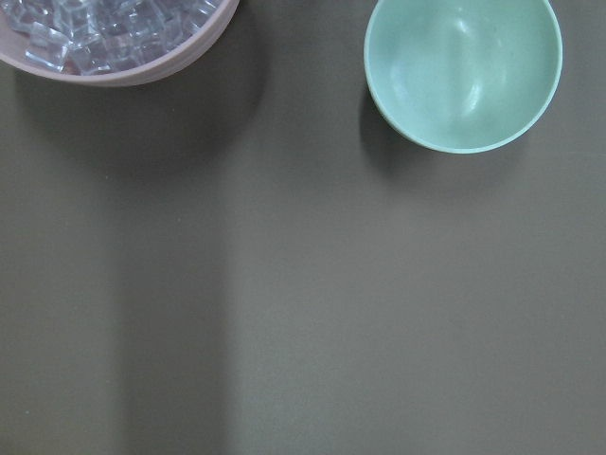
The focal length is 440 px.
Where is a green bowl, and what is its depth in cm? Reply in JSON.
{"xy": [462, 72], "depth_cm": 35.1}
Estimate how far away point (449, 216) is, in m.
0.360
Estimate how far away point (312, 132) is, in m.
0.356
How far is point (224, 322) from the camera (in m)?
0.359
